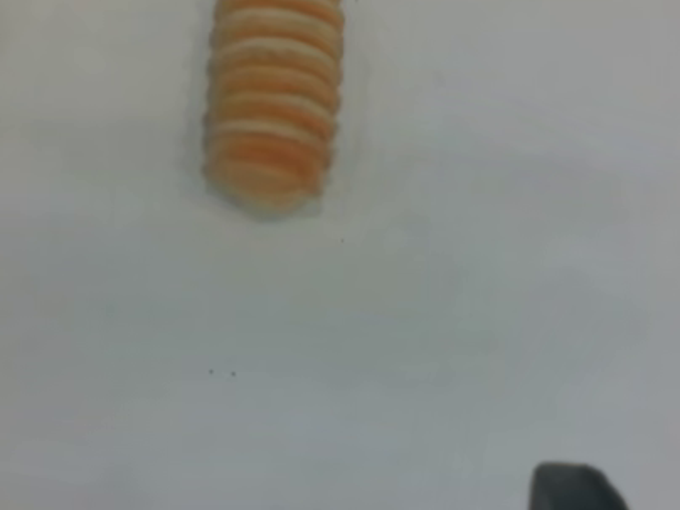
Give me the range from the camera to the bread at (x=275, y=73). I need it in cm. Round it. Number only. 46
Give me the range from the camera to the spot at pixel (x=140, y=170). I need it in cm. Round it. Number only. 49
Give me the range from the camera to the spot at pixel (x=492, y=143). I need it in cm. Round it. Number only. 51
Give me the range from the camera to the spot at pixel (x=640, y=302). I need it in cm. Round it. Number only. 48
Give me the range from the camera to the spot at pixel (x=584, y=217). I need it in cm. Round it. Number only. 49
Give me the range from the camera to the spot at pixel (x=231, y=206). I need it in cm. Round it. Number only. 48
